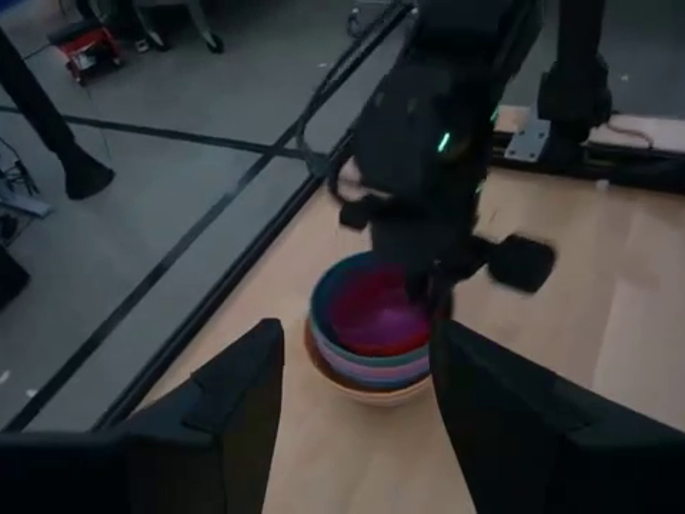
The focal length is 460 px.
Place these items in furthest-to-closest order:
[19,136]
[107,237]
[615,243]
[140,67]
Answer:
[140,67], [19,136], [107,237], [615,243]

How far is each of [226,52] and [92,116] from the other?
1.077 metres

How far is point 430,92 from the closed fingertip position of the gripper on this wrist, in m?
0.201

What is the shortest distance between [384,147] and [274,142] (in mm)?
2246

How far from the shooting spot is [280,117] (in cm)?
259.3

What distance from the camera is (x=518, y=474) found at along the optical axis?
0.071 metres

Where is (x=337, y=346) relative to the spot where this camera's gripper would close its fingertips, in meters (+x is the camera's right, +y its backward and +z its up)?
(-0.010, -0.348, -0.068)

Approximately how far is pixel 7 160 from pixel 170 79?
1.214 metres

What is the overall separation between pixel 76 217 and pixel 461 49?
8.070 ft

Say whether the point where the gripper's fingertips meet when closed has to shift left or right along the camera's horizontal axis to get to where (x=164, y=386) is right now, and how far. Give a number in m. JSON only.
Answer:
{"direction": "left", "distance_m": 0.236}

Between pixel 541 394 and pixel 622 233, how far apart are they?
65.4 cm

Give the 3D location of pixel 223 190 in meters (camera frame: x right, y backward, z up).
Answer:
(-0.577, -2.207, 0.320)

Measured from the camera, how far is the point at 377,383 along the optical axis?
0.442m

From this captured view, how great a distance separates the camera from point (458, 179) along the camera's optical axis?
1.076 ft

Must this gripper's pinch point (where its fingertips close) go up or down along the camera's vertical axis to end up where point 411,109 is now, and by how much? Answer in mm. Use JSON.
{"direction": "up", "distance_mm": 107}

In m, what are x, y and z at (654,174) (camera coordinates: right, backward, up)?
(0.433, -0.662, 0.114)

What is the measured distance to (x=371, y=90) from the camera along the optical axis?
2.614 m

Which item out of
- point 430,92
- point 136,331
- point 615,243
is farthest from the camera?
point 136,331

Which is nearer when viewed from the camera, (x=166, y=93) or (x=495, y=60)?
(x=495, y=60)

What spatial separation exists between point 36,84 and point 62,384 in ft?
4.719

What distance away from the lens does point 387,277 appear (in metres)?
0.512

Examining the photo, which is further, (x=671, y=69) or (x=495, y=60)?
(x=671, y=69)

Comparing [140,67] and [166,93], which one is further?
[140,67]

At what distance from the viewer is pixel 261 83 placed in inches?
115.88

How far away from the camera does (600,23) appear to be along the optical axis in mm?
545

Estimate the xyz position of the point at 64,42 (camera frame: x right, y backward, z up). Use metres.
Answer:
(-2.108, -3.385, 1.632)

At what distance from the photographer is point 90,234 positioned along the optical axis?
216.8 centimetres
